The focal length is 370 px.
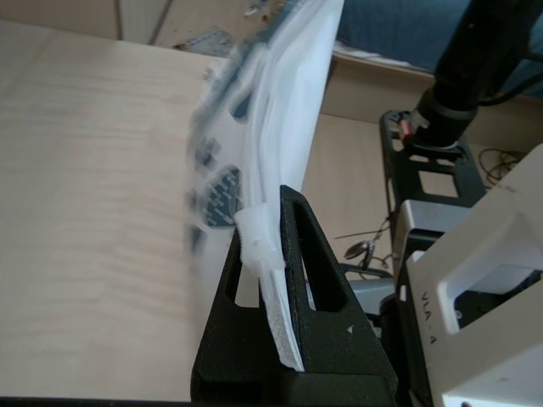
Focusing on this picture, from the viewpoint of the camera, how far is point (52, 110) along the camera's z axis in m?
0.309

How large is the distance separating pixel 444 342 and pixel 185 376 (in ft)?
1.032

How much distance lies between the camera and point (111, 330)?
0.688ft

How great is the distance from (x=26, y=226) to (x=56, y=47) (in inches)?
8.69

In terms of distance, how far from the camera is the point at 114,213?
261 mm

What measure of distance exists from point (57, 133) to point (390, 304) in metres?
0.497

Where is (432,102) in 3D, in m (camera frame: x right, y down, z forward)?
(0.246, -0.155, 0.586)

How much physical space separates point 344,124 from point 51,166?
146.0 cm

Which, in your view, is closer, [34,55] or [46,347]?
[46,347]

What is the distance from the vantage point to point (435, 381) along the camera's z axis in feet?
1.339

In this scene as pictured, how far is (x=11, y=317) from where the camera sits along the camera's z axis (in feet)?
0.661

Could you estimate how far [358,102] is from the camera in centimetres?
152.7

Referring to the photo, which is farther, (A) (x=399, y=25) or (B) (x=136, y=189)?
(A) (x=399, y=25)

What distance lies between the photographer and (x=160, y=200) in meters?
0.276

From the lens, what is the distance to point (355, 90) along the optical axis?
1481mm

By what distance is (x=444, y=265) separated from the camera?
431 mm

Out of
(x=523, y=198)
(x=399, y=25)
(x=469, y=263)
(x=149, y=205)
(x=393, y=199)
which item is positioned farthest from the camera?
(x=399, y=25)

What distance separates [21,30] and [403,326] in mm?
559

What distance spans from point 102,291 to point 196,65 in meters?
0.265

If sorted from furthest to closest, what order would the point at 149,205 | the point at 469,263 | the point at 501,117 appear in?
the point at 501,117 → the point at 469,263 → the point at 149,205

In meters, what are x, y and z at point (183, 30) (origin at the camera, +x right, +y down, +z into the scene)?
(-0.406, -0.793, 1.663)

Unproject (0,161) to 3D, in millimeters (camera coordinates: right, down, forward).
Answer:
(-210, -33, 266)

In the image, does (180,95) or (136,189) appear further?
(180,95)
